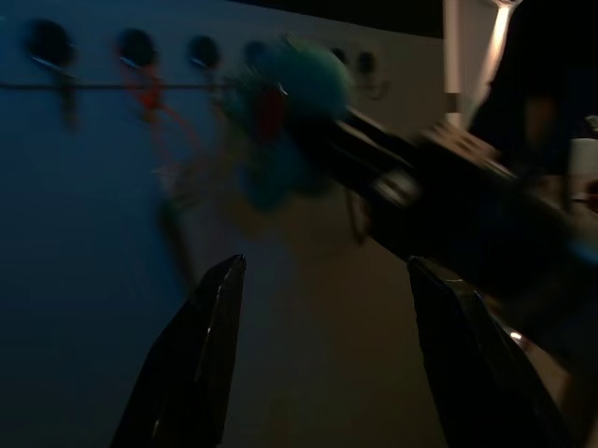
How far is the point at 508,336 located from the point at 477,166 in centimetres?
9.1

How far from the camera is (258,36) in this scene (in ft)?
0.929

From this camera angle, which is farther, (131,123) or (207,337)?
(131,123)

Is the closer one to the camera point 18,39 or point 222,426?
point 222,426

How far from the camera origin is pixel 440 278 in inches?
3.51

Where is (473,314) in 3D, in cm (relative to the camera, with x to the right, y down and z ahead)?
(3.6, 1.9, 7.7)

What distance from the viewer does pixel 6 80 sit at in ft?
0.620

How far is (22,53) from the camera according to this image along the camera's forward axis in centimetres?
19.2

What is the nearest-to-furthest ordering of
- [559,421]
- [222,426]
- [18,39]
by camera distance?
[559,421] < [222,426] < [18,39]

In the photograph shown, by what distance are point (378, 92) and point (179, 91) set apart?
21.9 centimetres

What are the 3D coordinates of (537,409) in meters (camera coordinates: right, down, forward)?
(0.039, 0.030, 0.060)

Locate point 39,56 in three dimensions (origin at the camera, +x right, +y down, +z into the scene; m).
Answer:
(-0.139, -0.090, 0.197)

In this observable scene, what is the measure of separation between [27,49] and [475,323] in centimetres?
24.2

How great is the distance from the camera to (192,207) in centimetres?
25.3

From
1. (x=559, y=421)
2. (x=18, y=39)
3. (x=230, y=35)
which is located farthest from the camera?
(x=230, y=35)

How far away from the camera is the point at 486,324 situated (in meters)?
0.075

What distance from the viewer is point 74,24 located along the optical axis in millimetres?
205

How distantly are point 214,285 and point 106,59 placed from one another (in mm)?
193

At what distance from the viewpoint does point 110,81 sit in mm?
219

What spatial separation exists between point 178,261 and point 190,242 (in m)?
0.015

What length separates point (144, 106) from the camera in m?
0.231

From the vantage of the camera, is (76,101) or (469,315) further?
(76,101)

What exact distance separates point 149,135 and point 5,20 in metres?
0.087
